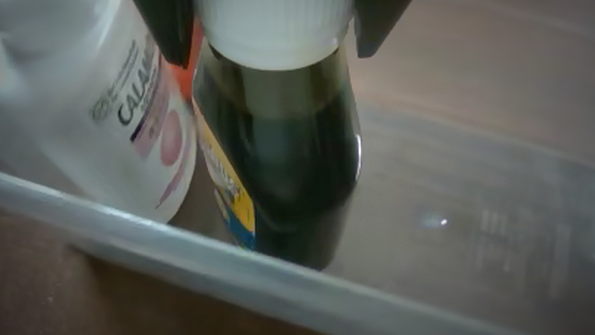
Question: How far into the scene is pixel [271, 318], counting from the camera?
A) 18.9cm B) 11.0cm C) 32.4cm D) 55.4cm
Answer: A)

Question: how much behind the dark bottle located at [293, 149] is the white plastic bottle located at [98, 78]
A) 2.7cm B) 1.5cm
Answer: A)

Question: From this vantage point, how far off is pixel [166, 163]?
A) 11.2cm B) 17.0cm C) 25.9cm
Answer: B)

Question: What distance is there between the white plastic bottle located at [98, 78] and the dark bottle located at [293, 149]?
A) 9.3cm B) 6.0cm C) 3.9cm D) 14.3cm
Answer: B)

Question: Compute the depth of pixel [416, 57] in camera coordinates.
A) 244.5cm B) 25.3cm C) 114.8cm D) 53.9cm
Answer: B)

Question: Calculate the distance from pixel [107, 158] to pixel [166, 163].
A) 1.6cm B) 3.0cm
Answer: B)

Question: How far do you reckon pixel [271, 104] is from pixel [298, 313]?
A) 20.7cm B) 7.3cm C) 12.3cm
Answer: C)

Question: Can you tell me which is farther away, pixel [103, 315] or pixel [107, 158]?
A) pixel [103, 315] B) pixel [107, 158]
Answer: A)

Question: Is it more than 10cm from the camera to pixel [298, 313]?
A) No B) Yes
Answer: B)

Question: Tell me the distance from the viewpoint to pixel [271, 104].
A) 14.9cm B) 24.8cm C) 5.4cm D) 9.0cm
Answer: D)

